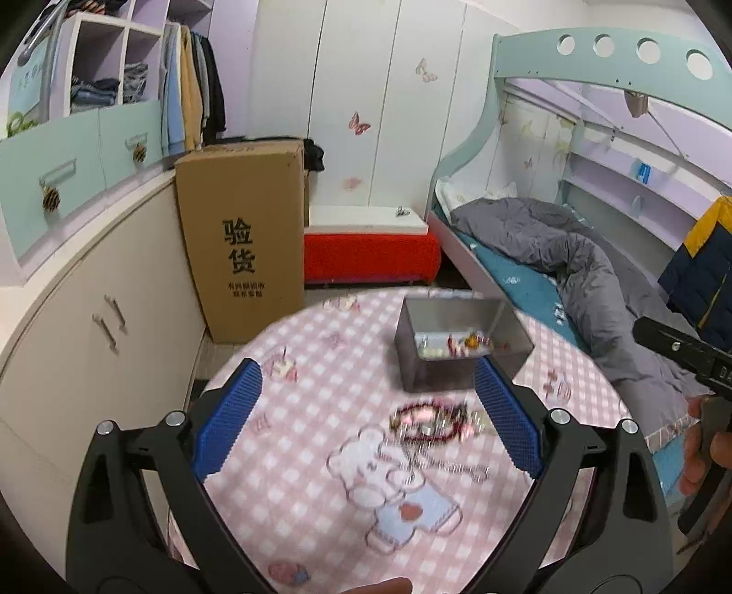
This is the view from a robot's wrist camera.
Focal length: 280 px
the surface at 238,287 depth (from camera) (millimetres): 1016
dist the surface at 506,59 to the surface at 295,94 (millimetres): 1219
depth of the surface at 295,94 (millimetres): 1213
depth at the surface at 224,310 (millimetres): 1063
